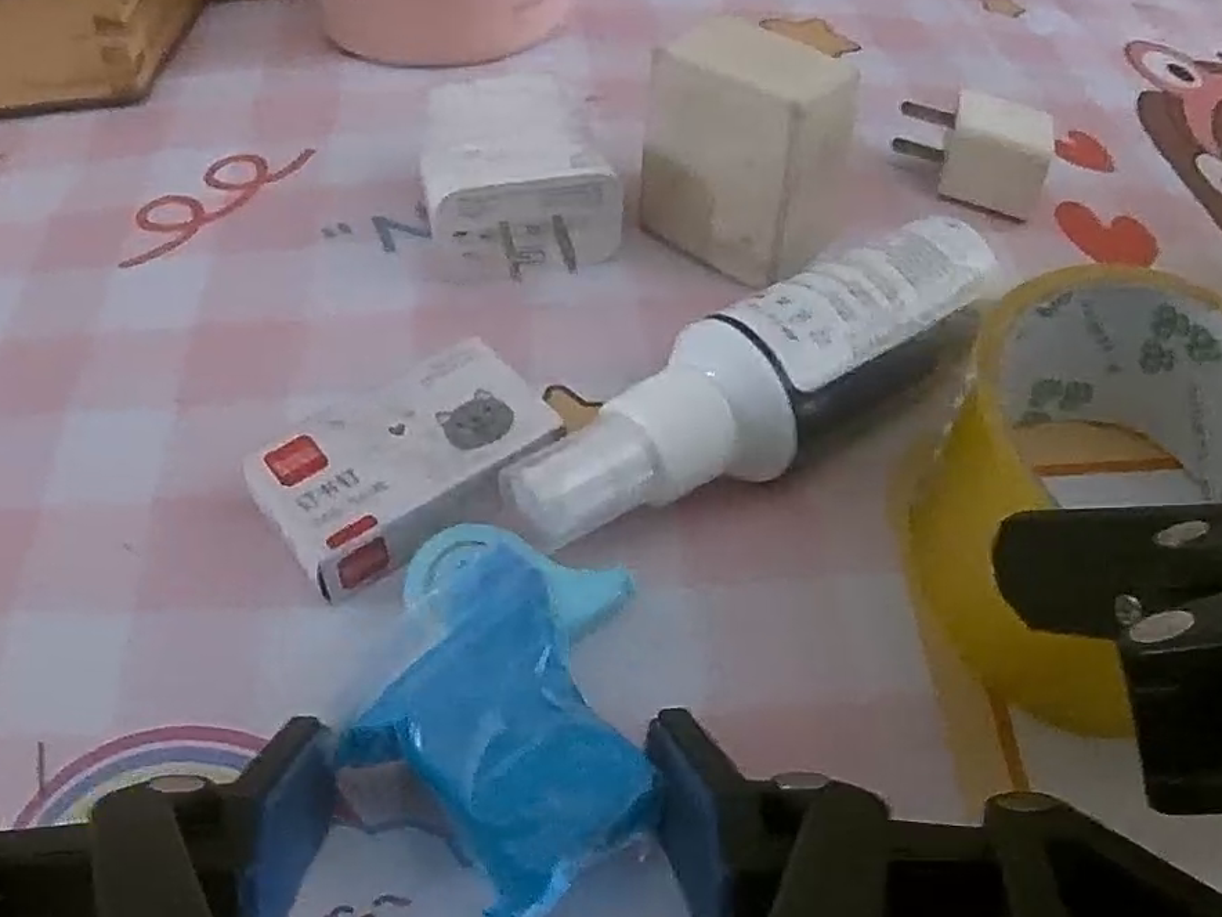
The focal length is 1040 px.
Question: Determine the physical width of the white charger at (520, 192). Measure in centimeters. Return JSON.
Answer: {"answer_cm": 4.3}

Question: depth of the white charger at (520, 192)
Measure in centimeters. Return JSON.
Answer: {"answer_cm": 22.5}

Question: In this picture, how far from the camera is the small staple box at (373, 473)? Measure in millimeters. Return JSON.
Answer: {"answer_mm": 188}

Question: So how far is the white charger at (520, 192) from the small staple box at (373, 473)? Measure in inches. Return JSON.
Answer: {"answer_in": 3.1}

